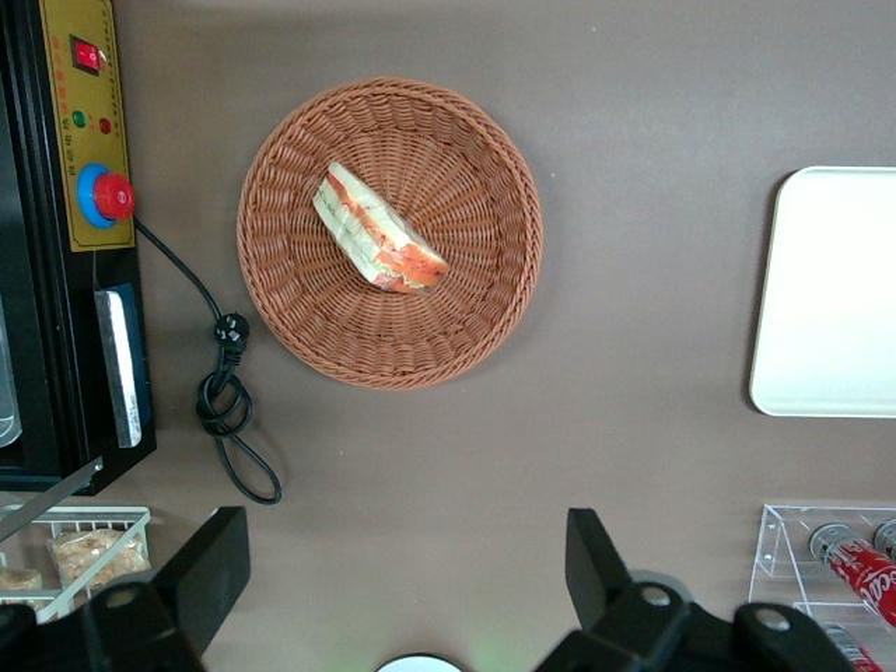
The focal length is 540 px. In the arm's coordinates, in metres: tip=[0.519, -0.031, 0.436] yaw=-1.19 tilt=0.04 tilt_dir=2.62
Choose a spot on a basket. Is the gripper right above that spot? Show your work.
Basket: at (462, 322)
Going straight down, the gripper lands at: (449, 318)
Offset right in the image: about 0.014 m
Offset up in the image: about -0.005 m
Image right, in the arm's axes = (cos(yaw), sin(yaw)) = (cos(-1.19), sin(-1.19)) = (0.372, -0.928)
Image up, in the arm's axes = (-sin(yaw), cos(yaw)) = (0.928, 0.372)
Move = offset right * image right + offset up * image up = 0.014 * (0.372, -0.928) + (-0.005) * (0.928, 0.372) = (0.001, -0.015) m
New position = tip + move = (0.519, -0.031) + (0.001, -0.015) = (0.520, -0.046) m
Length of the move = sqrt(0.001^2 + (-0.015)^2) = 0.015 m
Lined up (within 0.02 m)? 0.015 < 0.02, so yes
